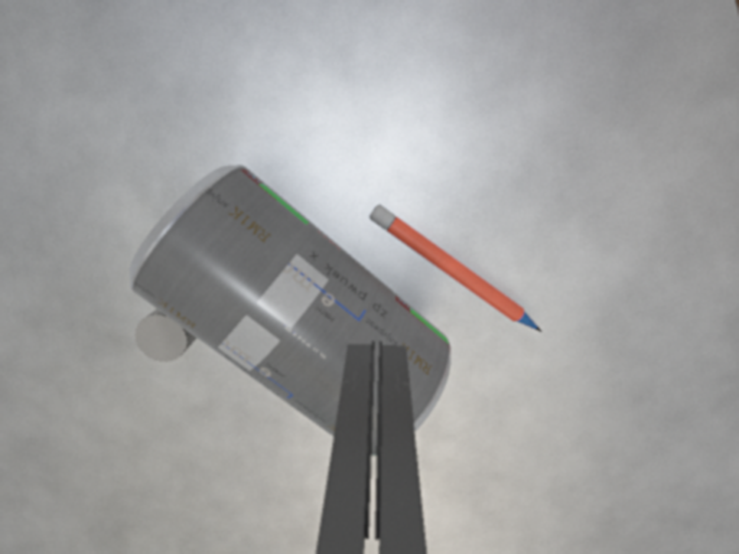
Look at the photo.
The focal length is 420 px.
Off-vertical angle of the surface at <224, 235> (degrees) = 59
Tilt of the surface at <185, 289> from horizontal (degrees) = 10
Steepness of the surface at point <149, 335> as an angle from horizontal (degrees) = 0
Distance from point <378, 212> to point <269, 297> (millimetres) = 71
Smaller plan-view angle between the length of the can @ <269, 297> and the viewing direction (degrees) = 50
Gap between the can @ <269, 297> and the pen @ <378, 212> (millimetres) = 21
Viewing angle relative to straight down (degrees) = 17
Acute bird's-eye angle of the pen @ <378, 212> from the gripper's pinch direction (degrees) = 35
